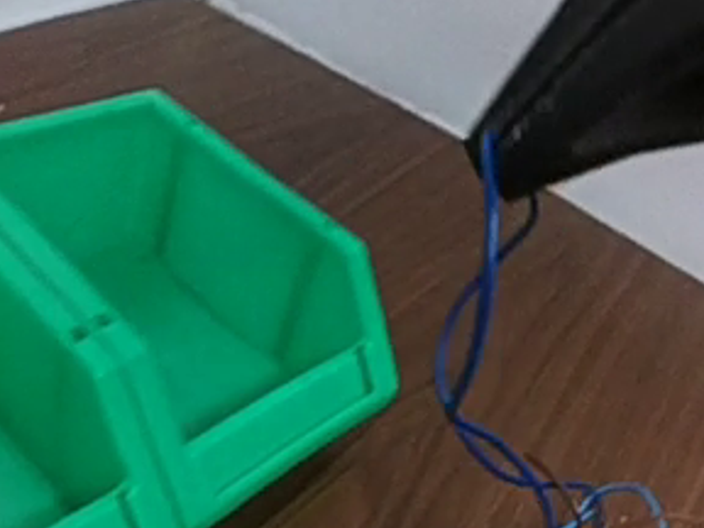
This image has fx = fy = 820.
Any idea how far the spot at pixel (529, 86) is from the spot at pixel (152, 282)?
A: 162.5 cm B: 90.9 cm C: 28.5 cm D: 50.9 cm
C: 28.5 cm
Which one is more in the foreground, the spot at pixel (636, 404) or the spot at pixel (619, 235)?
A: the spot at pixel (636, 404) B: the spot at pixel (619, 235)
A: the spot at pixel (636, 404)
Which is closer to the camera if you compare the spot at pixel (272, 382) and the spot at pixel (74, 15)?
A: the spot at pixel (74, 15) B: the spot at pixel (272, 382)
B: the spot at pixel (272, 382)
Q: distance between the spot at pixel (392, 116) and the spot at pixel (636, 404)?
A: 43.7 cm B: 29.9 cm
B: 29.9 cm
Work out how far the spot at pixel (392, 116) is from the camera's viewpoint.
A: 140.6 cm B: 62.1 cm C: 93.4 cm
B: 62.1 cm
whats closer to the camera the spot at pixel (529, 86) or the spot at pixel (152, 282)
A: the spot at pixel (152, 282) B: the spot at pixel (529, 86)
B: the spot at pixel (529, 86)
